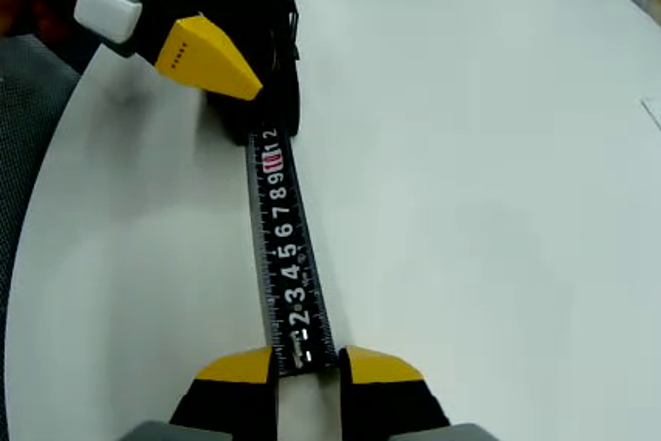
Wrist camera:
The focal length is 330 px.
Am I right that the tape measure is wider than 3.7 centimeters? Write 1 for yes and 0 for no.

0

